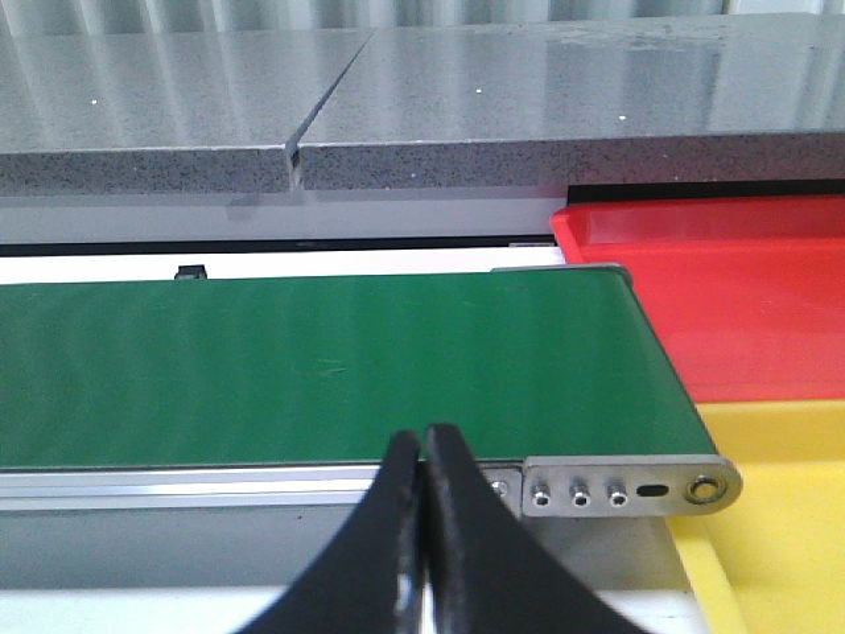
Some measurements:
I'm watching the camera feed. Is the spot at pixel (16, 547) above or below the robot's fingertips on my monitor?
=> below
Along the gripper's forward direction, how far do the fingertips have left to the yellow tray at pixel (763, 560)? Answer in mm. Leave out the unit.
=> 131
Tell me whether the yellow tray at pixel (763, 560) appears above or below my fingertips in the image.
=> below
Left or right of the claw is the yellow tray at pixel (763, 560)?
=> right
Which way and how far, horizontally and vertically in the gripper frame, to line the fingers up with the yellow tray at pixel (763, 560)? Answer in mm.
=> 146 to the right and 135 down
